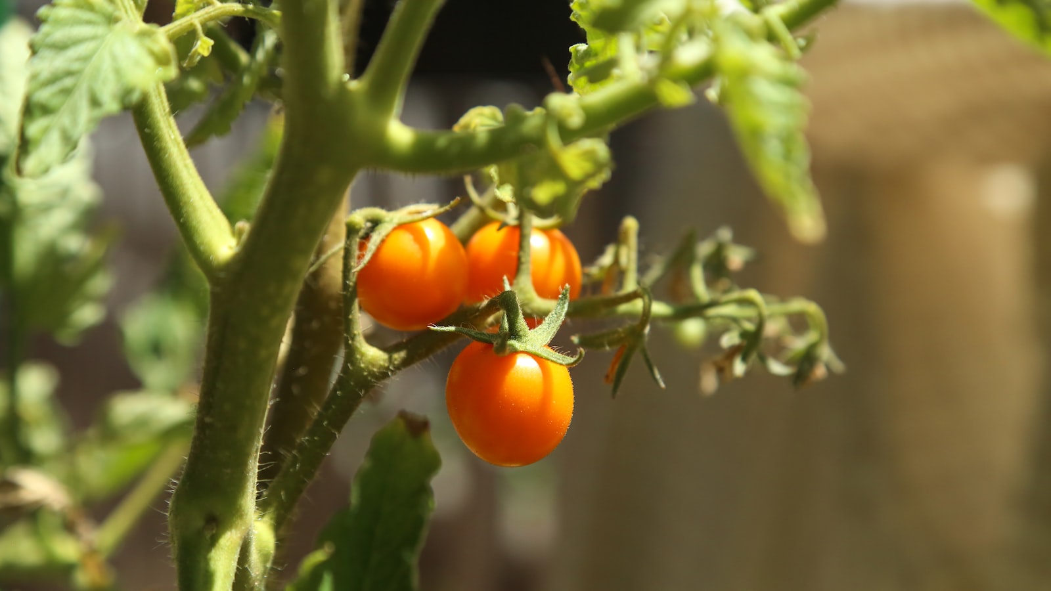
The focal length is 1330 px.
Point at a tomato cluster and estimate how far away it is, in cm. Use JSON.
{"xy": [479, 374], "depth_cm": 26.6}
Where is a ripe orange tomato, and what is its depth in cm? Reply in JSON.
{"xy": [509, 404], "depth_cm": 26.3}
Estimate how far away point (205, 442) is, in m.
0.244
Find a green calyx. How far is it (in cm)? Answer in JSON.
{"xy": [521, 330], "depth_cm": 26.1}
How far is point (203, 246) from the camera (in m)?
0.244
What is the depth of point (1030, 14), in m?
0.221
